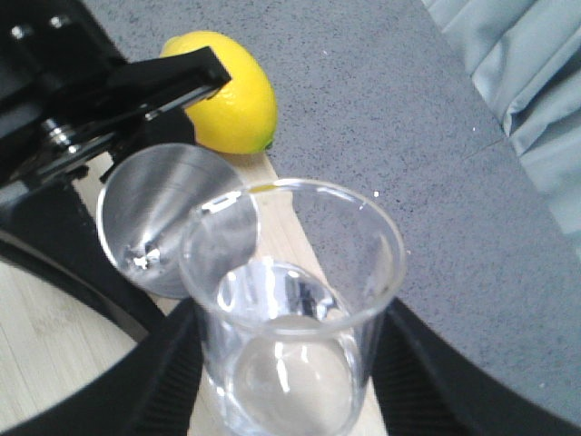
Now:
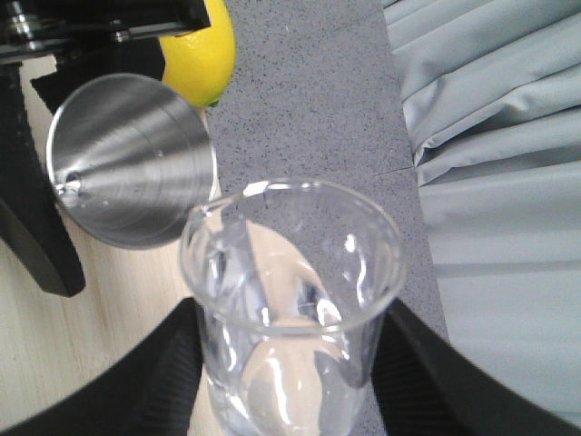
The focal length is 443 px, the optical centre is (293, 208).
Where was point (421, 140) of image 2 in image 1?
[505, 107]
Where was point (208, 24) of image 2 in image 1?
[229, 78]
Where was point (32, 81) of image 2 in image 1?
[100, 178]
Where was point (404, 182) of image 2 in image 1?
[500, 156]
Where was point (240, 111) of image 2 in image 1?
[301, 144]
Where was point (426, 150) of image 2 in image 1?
[513, 115]
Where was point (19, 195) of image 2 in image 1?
[96, 280]
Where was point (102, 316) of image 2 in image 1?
hidden
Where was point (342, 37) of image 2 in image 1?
[384, 38]
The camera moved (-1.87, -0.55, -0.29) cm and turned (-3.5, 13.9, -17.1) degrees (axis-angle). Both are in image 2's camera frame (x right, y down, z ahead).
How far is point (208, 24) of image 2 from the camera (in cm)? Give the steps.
Match in image 1: (229, 78)
Lens distortion: small
With the camera's turn undone = (229, 78) rotated by (3.5, -13.9, 17.1) degrees = (162, 9)
Disparity in x = 162 - 208 = -46 px
Pixels from centre = 162 - 293 = -131 px
Depth = (focal length × move right - pixels from centre × move ahead) / disparity = (443 × (-1.87) - (-131) × (-0.29)) / (-46) = (-828.41 - 37.99) / (-46) = -866.4 / (-46) = 18.8 cm
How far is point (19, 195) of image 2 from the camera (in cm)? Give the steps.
Match in image 1: (96, 280)
Lens distortion: small
With the camera's turn undone = (96, 280) rotated by (3.5, -13.9, 17.1) degrees = (-60, 174)
Disparity in x = -60 - 19 = -79 px
Pixels from centre = -60 - 293 = -353 px
Depth = (focal length × move right - pixels from centre × move ahead) / disparity = (443 × (-1.87) - (-353) × (-0.29)) / (-79) = (-828.41 - 102.37) / (-79) = -930.78 / (-79) = 11.8 cm
